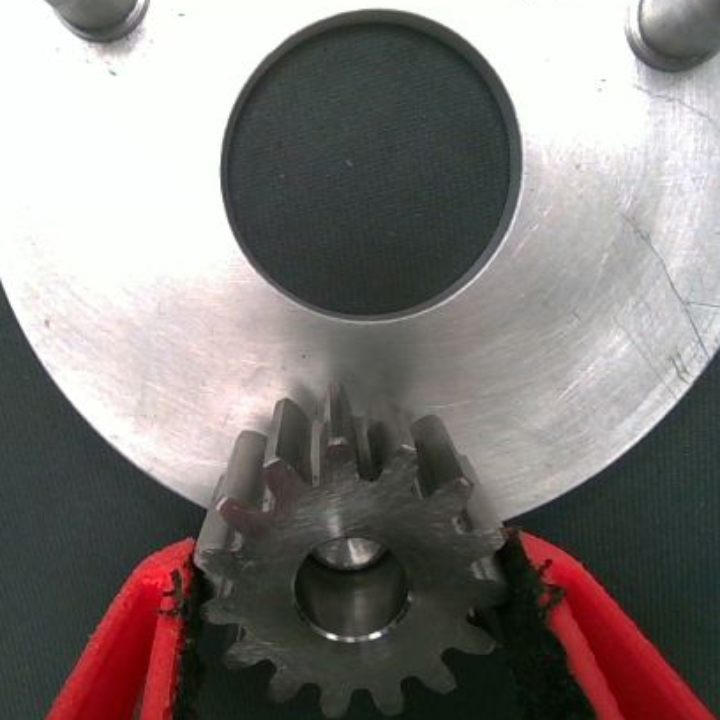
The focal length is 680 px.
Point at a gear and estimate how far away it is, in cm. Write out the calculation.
Pixel: (367, 597)
Edges: (209, 514), (498, 601)
Apparent size = sqrt((498 - 209)^2 + (601 - 514)^2) = 302 px
Real size ≈ 3.9 cm
Depth = focal length * real size / apparent size = 680 * 3.9 / 302 = 8.8 cm
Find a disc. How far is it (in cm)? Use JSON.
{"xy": [604, 297], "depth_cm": 11.7}
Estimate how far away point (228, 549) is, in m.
0.085
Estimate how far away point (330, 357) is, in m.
0.121
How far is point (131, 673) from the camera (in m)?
0.080
